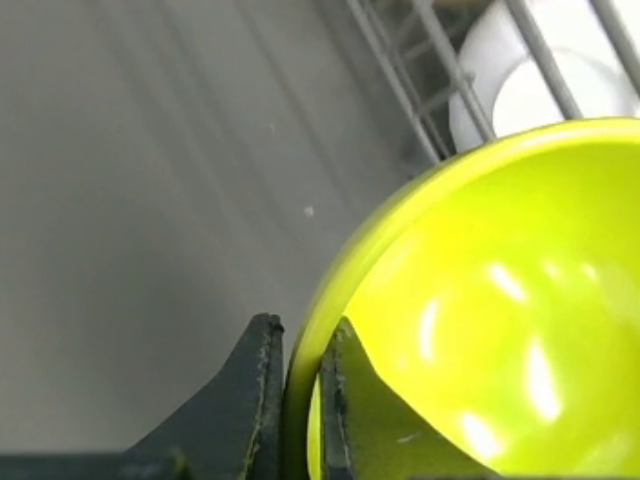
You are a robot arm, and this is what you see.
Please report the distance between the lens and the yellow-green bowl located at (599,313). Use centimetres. It's roughly 17.5 centimetres from the lens.
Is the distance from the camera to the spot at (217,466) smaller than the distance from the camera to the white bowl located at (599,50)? yes
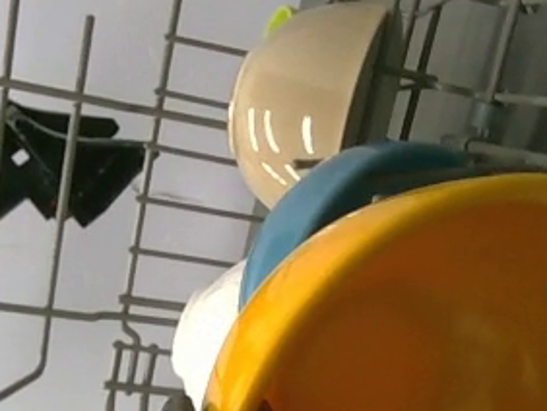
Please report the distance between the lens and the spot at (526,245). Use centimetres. It's roughly 15.9 centimetres from the lens.
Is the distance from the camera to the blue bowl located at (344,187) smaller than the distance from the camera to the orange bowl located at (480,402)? no
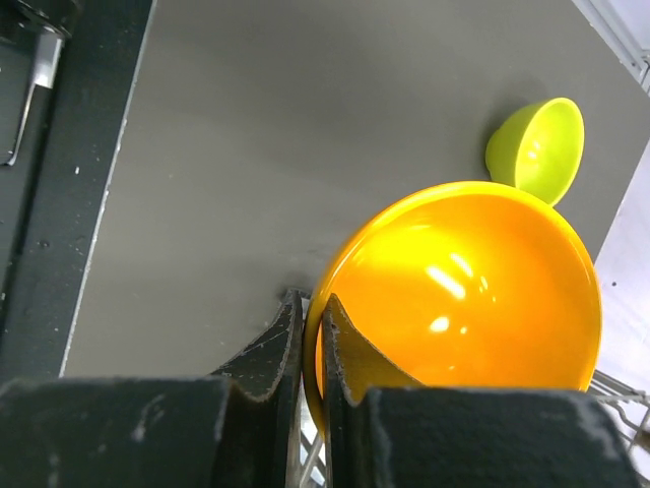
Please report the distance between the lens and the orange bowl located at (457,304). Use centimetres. It's roughly 17.8 centimetres from the lens.
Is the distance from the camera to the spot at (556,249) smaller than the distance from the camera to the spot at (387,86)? yes
